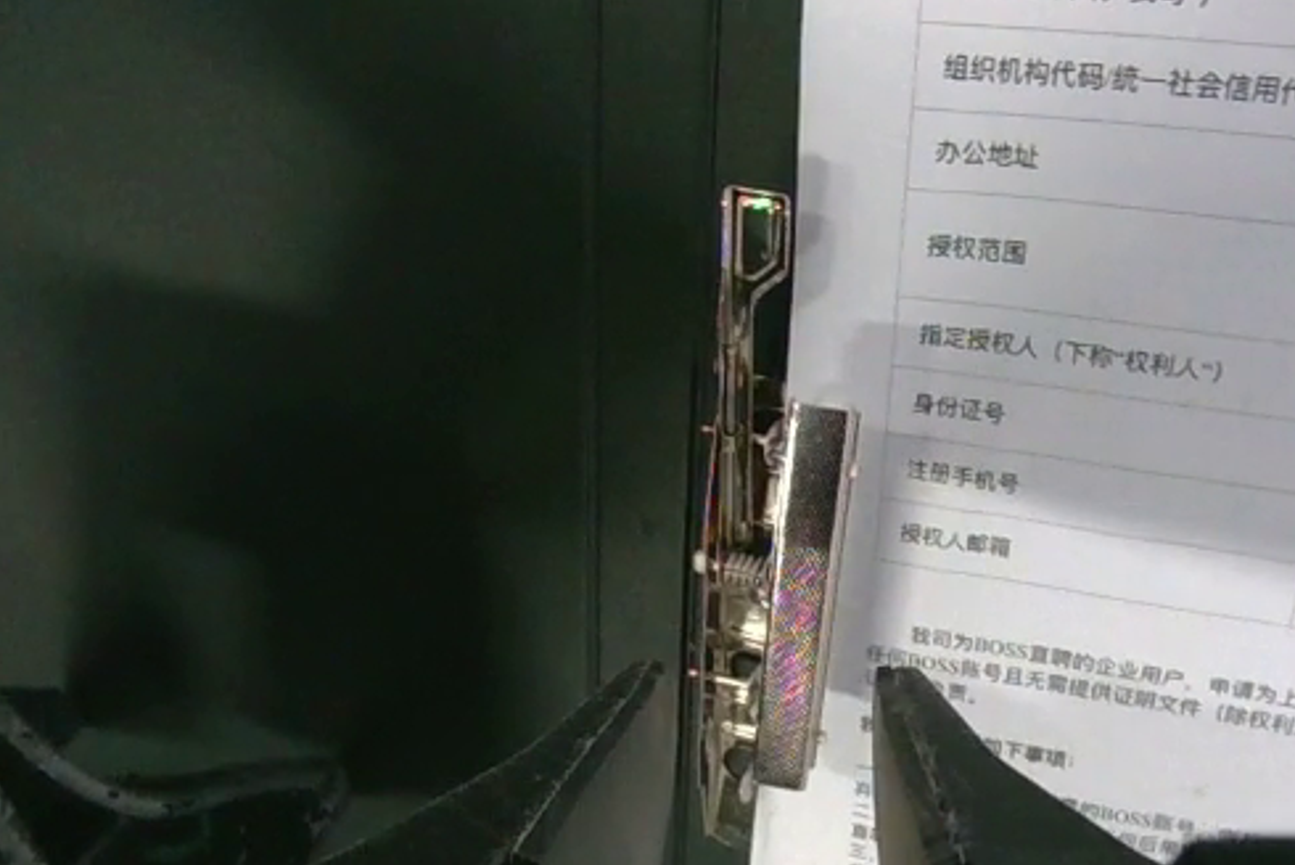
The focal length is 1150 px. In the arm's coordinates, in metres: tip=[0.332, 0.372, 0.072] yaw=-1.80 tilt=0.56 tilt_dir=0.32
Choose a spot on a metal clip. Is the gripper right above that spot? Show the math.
Metal clip: pixel (775, 443)
Going straight down, the gripper lands at: (882, 536)
Gap right in the image ≈ -0.016 m
Gap up in the image ≈ 0.018 m
Image right, in the arm's axes = (cos(yaw), sin(yaw)) = (cos(-1.80), sin(-1.80)) = (-0.227, -0.974)
Image up, in the arm's axes = (-sin(yaw), cos(yaw)) = (0.974, -0.227)
Move = gap right × image right + gap up × image up = -0.016 × (-0.227, -0.974) + 0.018 × (0.974, -0.227) = (0.021, 0.011) m
New position = tip + move = (0.332, 0.372) + (0.021, 0.011) = (0.353, 0.383) m
Distance to move = √(0.021² + 0.011²) = 0.024 m
Lined up (within 0.02 m)? 0.024 ≥ 0.02, so no
